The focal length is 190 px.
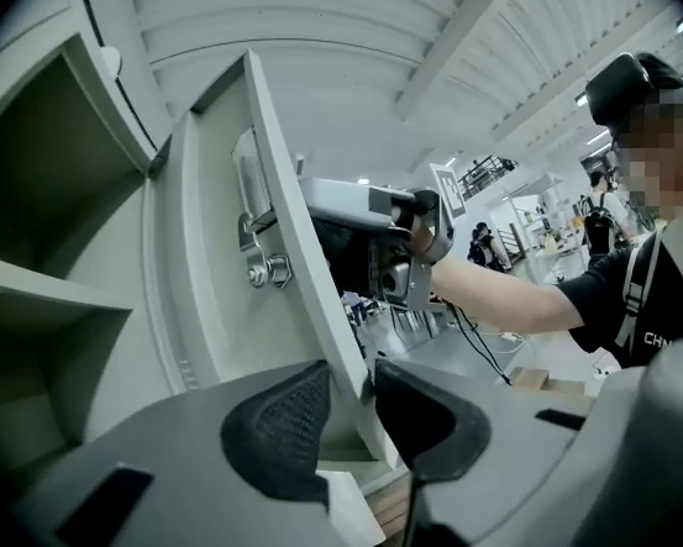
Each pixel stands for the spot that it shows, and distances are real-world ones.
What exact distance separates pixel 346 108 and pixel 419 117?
2.401 ft

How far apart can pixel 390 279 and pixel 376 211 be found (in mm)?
64

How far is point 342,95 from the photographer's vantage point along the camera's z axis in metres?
1.059

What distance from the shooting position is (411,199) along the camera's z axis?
14.8cm

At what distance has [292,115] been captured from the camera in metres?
1.059

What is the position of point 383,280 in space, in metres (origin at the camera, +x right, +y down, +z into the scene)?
(0.038, 0.007, 0.167)

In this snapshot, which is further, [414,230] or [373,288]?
[373,288]

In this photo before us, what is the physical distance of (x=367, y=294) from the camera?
0.184 meters

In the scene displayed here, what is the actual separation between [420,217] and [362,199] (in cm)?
6.4

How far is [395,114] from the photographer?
1264 mm

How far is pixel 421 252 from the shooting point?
15.3 cm

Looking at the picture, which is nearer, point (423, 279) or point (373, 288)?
point (423, 279)

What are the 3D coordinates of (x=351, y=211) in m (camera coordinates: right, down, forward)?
(0.006, -0.042, 0.123)

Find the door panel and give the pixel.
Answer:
(225,266)

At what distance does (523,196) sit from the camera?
1.641m

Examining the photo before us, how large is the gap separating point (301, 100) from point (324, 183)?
1.485 metres

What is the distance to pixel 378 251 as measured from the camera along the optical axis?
16.4cm
